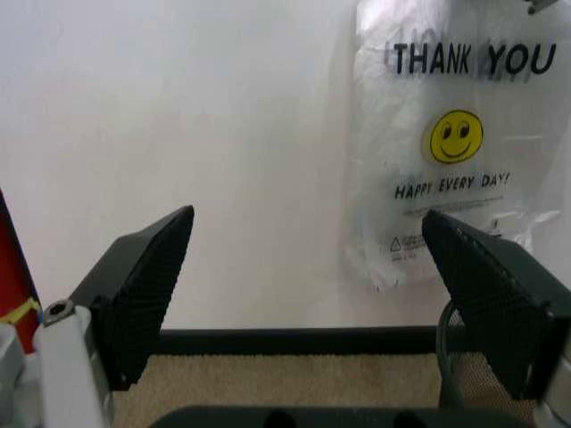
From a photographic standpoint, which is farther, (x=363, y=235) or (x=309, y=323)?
(x=309, y=323)

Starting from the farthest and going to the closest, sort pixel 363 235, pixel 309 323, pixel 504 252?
pixel 309 323 → pixel 363 235 → pixel 504 252

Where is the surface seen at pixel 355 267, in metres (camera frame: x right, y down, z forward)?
(0.110, 0.060, 0.450)

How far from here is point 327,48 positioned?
0.45 meters

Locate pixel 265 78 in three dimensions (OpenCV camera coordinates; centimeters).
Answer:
(-3.1, -16.5, 46.4)

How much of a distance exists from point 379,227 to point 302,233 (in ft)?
0.50

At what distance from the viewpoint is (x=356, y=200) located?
44.0cm

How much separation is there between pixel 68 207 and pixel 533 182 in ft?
2.73

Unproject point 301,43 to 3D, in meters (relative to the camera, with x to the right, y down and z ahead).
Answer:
(0.026, -0.200, 0.448)

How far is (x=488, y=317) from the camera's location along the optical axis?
0.287ft

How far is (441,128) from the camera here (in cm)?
42.6

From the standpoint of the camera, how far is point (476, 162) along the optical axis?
0.46 metres

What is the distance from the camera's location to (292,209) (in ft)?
1.74

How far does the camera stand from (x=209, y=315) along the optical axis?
0.60 metres

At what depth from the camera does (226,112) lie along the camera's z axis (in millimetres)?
481

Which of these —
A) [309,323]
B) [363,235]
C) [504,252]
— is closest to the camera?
[504,252]

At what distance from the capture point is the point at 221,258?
563 mm

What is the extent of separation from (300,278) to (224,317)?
0.17 m

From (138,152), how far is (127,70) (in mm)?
101

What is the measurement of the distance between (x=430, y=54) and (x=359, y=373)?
45.3 centimetres

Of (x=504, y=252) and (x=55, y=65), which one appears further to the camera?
(x=55, y=65)

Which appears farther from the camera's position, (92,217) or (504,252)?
(92,217)

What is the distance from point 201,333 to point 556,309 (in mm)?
620
